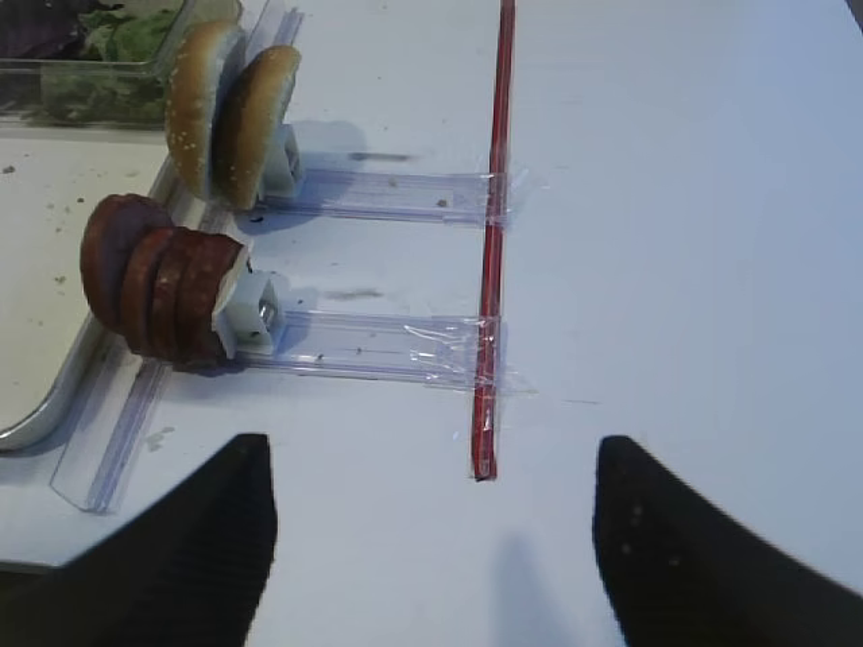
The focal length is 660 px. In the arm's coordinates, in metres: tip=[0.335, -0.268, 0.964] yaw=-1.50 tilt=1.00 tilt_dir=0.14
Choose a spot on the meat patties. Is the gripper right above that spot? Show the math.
Meat patties: pixel (154, 276)
Going straight down, the gripper lands at: (472, 633)
Error right in the picture ~ -0.127 m
Error up in the picture ~ 0.127 m
Picture right, in the arm's axes = (cos(yaw), sin(yaw)) = (cos(-1.50), sin(-1.50)) = (0.071, -0.997)
Picture up, in the arm's axes = (-sin(yaw), cos(yaw)) = (0.997, 0.071)
Move = error right * picture right + error up * picture up = -0.127 * (0.071, -0.997) + 0.127 * (0.997, 0.071) = (0.118, 0.136) m
New position = tip + move = (0.335, -0.268) + (0.118, 0.136) = (0.453, -0.132) m
Distance to move = sqrt(0.118**2 + 0.136**2) = 0.180 m
Lined up (within 0.02 m)? 0.180 >= 0.02, so no
